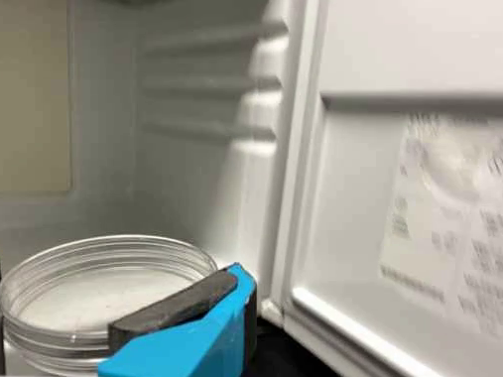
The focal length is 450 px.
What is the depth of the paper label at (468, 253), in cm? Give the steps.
True size ≈ 11.7 cm
Opposite edges: (468, 118), (468, 327)
Apparent size = 327 − 118 = 209 px
Distance from the camera = focal length × true size ÷ apparent size = 450 × 11.7 ÷ 209 = 25.2 cm
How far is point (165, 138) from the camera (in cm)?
55.9
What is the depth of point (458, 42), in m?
0.246
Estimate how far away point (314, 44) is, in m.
0.352
